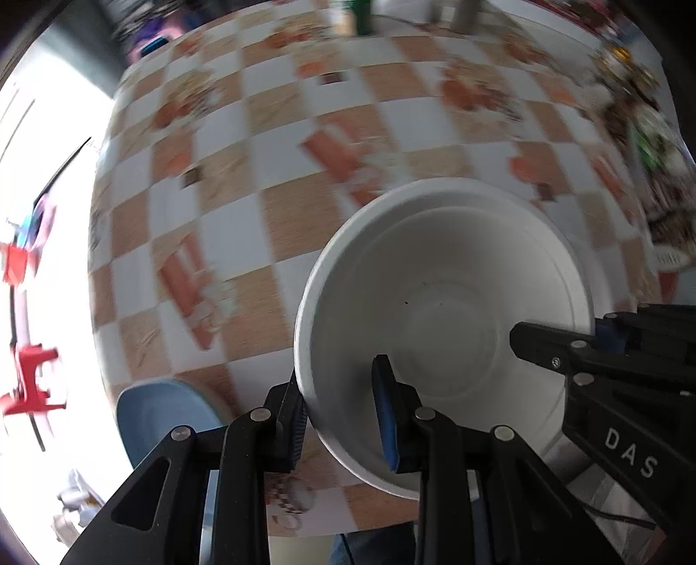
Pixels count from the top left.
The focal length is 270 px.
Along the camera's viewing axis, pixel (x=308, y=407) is 10 centimetres out.
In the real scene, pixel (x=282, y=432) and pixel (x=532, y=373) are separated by 14 centimetres, point to point.
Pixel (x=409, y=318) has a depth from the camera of 14 centimetres.
